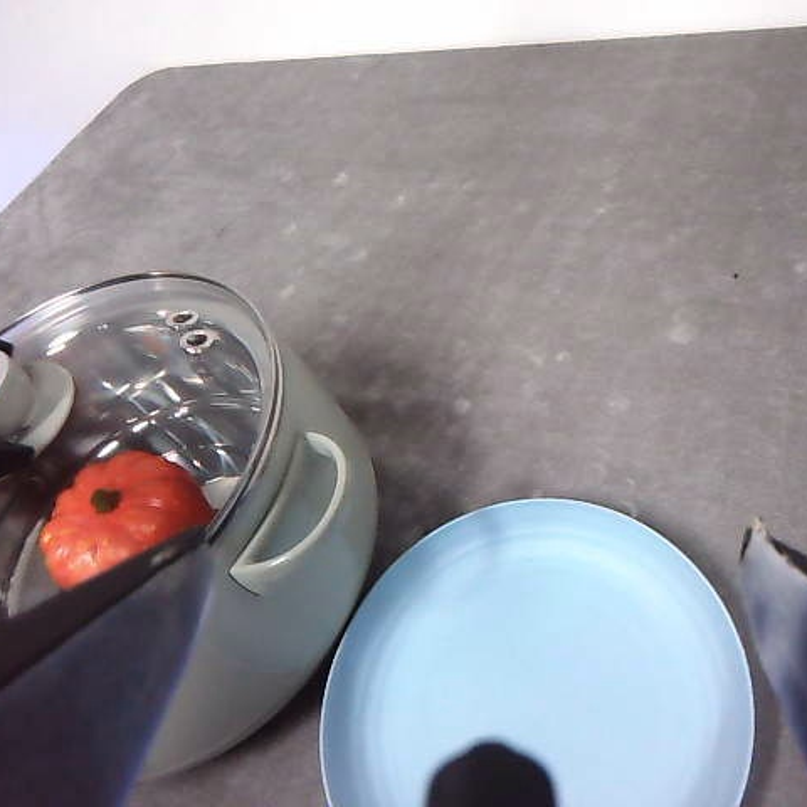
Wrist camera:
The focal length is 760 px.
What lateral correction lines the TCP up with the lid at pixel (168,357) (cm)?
Left: 17.8cm
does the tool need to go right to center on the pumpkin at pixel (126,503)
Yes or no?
No
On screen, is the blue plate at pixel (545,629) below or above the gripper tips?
Below
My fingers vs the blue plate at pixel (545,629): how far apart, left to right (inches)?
Right: 1.3in
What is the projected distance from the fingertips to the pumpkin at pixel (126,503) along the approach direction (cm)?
Approx. 21.7cm
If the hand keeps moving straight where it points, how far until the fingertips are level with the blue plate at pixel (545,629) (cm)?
Approx. 20.1cm
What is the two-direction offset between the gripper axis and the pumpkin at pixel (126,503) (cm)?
Left: 17.3cm, down: 11.0cm
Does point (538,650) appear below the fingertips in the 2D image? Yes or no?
Yes
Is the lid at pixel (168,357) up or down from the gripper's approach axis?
Down
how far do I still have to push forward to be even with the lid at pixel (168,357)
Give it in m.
Approx. 0.303m
